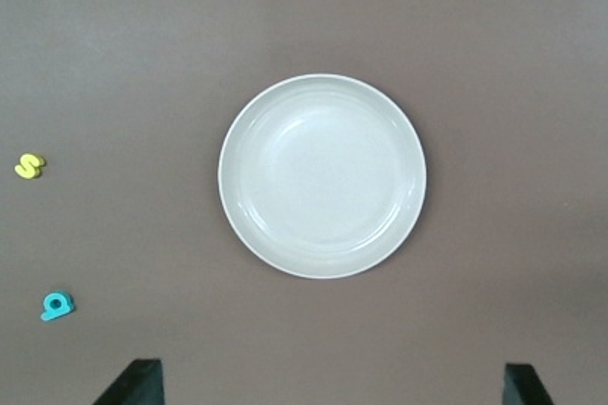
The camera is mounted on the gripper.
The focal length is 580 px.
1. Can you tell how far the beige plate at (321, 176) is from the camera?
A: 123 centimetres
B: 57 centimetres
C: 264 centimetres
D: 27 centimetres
B
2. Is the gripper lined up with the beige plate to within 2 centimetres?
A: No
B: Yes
A
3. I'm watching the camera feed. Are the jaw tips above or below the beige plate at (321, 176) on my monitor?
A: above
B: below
B
